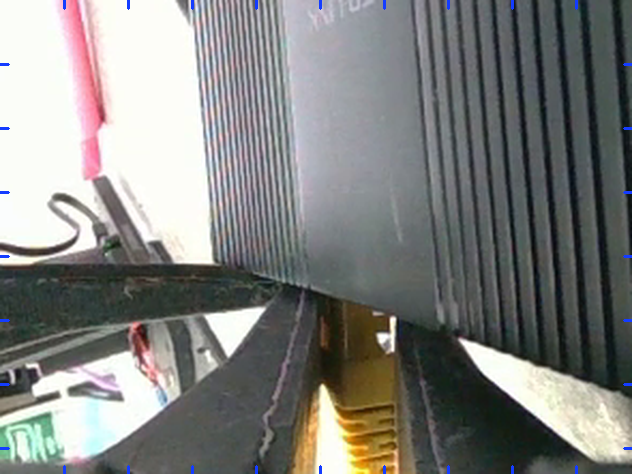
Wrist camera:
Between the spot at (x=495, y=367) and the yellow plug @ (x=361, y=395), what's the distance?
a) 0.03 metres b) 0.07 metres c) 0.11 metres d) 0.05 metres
a) 0.03 metres

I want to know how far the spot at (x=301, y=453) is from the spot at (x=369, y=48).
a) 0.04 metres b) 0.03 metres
a) 0.04 metres

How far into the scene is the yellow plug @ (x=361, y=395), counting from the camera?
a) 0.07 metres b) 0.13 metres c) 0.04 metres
b) 0.13 metres

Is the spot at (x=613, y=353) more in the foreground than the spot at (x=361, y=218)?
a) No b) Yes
b) Yes

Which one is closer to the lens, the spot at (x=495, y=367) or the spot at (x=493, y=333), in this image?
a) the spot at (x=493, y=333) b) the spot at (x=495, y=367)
a) the spot at (x=493, y=333)

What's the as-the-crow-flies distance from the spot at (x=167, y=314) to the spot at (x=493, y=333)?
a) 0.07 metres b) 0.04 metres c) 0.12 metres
a) 0.07 metres

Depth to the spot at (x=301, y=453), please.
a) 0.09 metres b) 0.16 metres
a) 0.09 metres

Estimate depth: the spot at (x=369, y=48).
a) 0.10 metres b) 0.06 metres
a) 0.10 metres

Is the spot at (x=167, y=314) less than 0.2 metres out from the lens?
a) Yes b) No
a) Yes

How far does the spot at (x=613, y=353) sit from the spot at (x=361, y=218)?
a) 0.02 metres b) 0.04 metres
b) 0.04 metres

